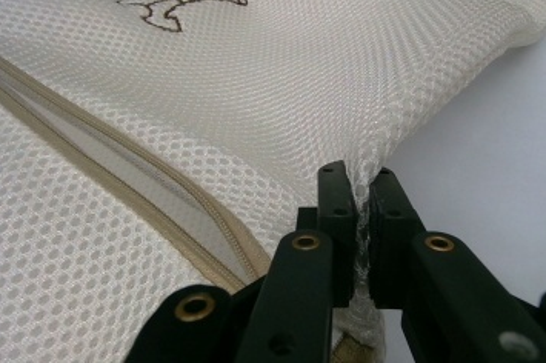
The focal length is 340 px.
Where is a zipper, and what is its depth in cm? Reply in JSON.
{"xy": [153, 202], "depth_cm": 11.4}
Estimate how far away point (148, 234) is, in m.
0.104
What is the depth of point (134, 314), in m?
0.093
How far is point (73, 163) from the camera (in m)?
0.119
